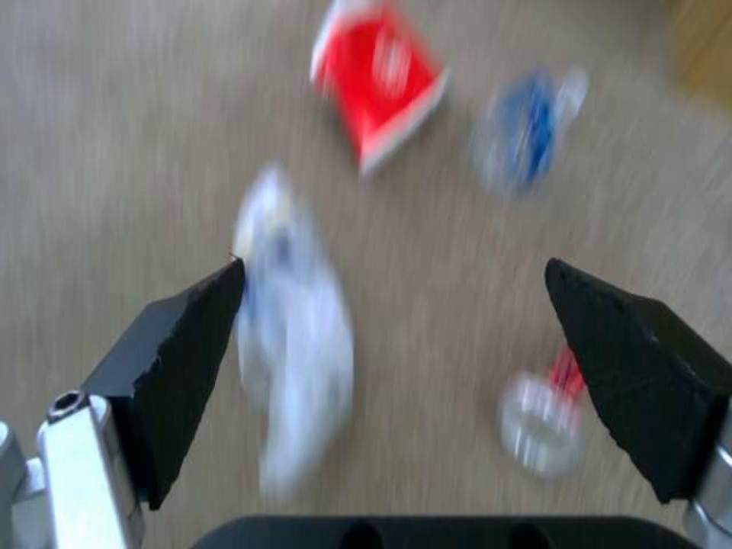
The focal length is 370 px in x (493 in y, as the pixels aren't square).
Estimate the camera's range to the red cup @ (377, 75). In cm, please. Looks like 33.7 centimeters.
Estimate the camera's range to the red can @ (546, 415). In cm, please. Looks like 23.9 centimeters.
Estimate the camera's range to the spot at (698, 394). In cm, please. Looks like 7.1 centimeters.
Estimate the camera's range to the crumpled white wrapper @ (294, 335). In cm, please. Looks like 21.9 centimeters.
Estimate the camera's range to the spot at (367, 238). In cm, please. Looks like 30.9 centimeters.
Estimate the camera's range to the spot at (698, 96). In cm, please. Looks like 45.9 centimeters.
